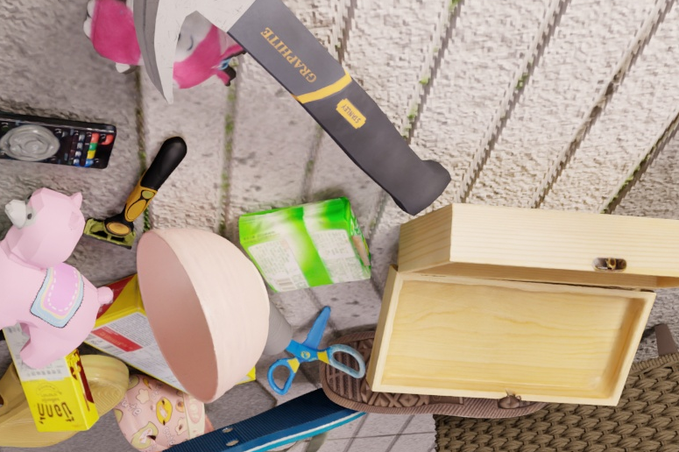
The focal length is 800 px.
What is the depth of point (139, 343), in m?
0.812
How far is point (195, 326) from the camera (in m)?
0.646
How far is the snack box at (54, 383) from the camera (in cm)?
77.3
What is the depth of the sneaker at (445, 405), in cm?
89.2
